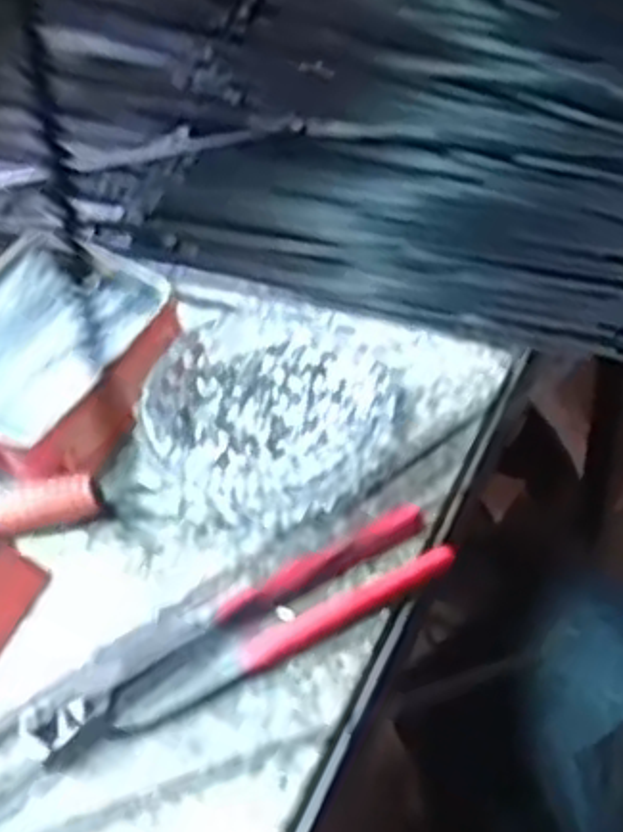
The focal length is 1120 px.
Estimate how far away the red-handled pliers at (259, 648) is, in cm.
49.6
